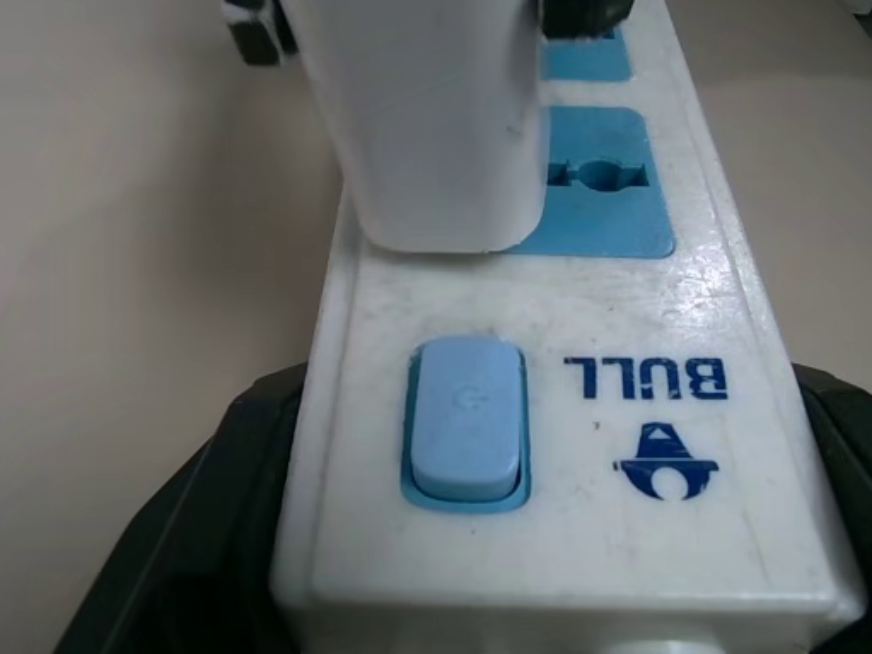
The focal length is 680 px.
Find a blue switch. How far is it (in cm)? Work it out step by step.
Location: (466, 422)
Opposite edges: (465, 335), (465, 511)
Size in the image = 511 - 335 = 176 px
Real size ~ 1.9 cm
Depth = focal length * real size / size in the image = 680 * 1.9 / 176 = 7.3 cm
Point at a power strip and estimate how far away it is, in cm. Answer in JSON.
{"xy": [569, 431], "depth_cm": 7.2}
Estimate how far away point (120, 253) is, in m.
0.122
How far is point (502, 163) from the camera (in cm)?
7.5
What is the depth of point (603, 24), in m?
0.063
